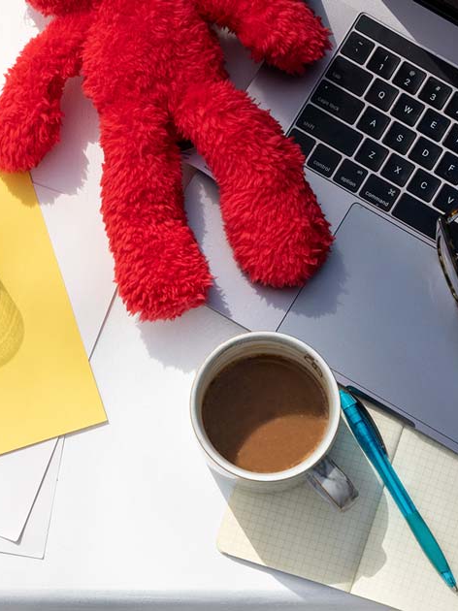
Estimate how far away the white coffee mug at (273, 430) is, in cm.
59.2
